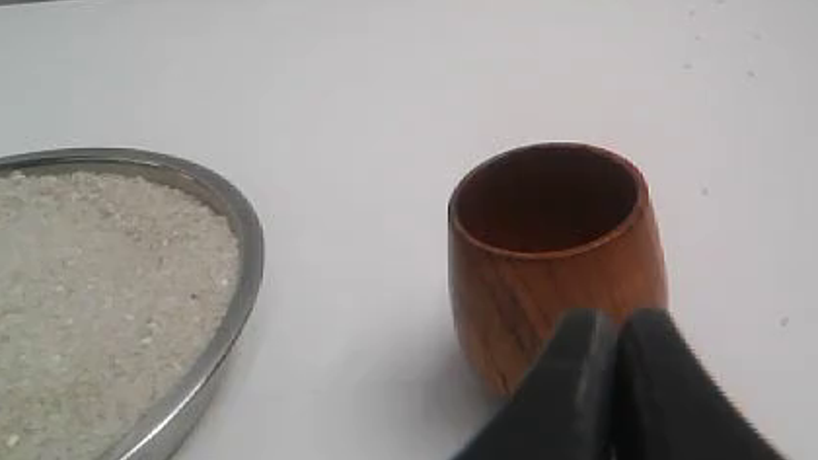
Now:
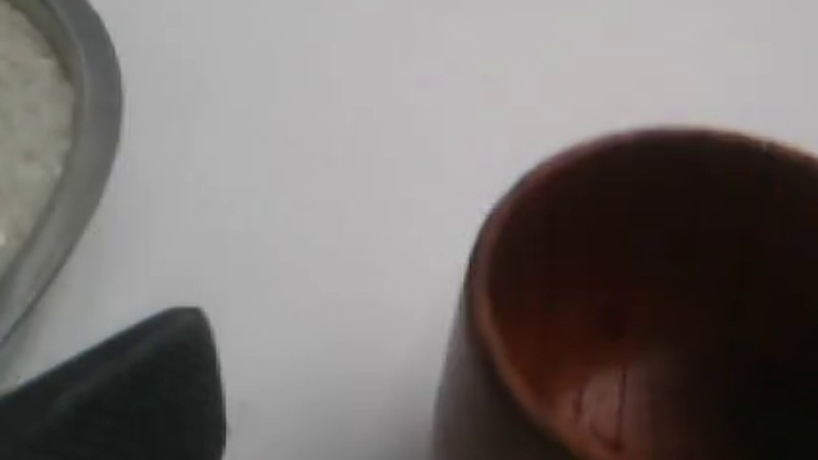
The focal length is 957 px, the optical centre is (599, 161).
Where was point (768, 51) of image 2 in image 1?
[588, 110]
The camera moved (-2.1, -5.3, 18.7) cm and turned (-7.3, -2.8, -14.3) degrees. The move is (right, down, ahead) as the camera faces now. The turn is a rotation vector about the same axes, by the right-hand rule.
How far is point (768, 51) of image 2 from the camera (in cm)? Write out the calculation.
Match in image 1: (588, 110)
Lens distortion: small
Without the rotation = (588, 110) rotated by (7.3, 2.8, 14.3) degrees = (663, -8)
Disparity in x = 663 - 768 = -105 px
Pixels from centre = 663 - 599 = 64 px
Depth = (focal length * move right - pixels from centre * move ahead) / disparity = (957 * (-2.1) - 64 * 18.7) / (-105) = (-2009.7 - 1196.8) / (-105) = -3206.5 / (-105) = 30.5 cm
